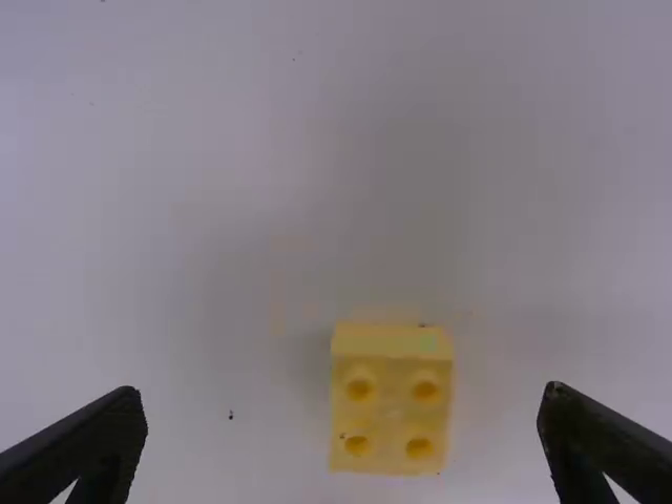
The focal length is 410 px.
The true width of the yellow block is 2.9 cm.
In this image, the depth of the yellow block is roughly 9.9 cm.
